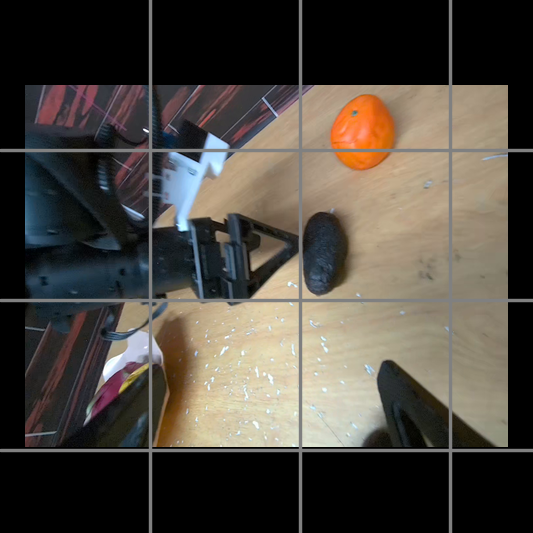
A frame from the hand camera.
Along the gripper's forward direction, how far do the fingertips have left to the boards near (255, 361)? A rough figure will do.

6 inches

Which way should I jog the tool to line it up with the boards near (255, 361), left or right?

left

